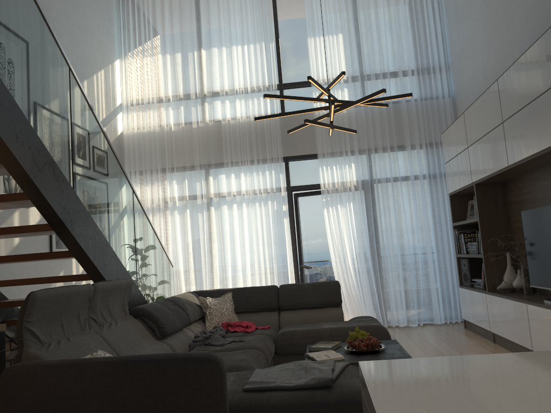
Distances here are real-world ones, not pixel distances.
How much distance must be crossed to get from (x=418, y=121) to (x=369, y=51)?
120cm

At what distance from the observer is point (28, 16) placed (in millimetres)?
2861

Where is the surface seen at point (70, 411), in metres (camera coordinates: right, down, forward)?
(-0.92, 0.93, 2.15)

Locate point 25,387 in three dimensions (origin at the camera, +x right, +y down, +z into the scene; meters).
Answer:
(-1.15, 0.83, 2.19)

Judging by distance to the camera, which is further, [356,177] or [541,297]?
[356,177]

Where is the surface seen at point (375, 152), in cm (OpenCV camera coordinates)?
(140, -75, 670)

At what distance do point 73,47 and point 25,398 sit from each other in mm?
4797

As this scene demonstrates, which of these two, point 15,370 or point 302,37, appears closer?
point 15,370

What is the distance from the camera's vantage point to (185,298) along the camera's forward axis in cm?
461

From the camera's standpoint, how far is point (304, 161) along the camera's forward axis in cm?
698

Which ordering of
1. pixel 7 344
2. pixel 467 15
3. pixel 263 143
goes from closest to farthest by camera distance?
1. pixel 7 344
2. pixel 467 15
3. pixel 263 143

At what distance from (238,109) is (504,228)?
154 inches

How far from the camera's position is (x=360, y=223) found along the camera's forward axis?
21.5ft

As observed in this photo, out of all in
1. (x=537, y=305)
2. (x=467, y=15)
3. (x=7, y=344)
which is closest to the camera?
(x=537, y=305)

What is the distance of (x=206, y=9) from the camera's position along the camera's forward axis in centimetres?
707

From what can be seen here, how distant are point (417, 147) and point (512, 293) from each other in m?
2.53

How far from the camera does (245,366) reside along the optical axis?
9.67ft

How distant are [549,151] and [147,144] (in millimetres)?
5156

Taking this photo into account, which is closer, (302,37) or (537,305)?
(537,305)

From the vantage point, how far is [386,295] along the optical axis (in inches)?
255

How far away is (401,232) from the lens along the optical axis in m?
6.48

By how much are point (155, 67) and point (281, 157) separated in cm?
230

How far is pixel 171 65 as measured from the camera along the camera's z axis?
22.8ft
